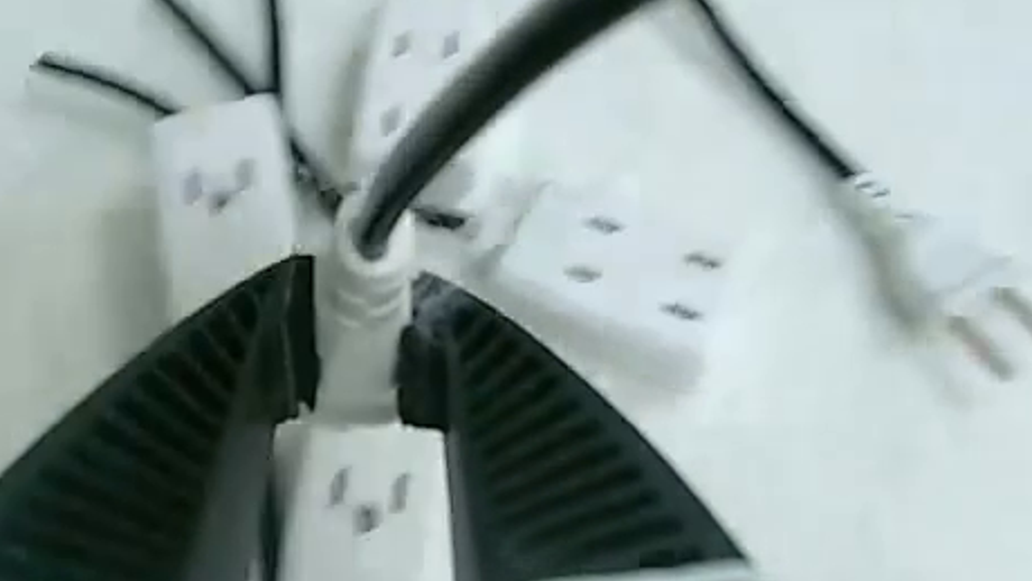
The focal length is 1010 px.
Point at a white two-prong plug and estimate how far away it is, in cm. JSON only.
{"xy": [943, 283], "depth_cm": 22.0}
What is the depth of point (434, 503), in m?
0.198
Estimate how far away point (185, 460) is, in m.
0.098
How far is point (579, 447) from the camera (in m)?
0.101
